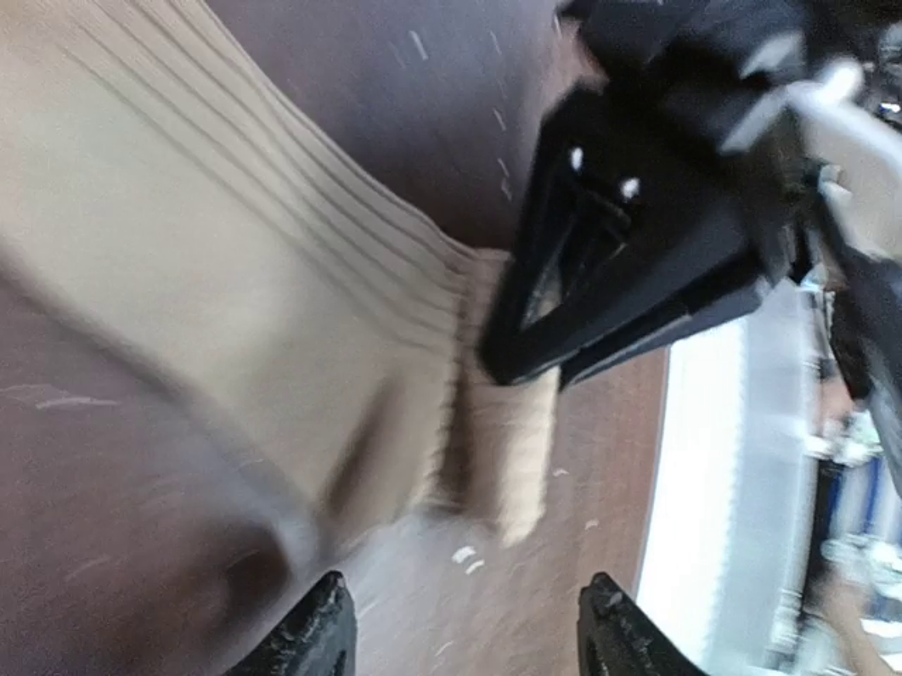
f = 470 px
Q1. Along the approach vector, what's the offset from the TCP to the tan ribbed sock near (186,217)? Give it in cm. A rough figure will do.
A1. 4

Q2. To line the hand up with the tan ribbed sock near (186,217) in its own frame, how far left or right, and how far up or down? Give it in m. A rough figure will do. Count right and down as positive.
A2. -0.07, -0.08

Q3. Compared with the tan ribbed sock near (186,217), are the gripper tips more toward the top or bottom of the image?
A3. bottom

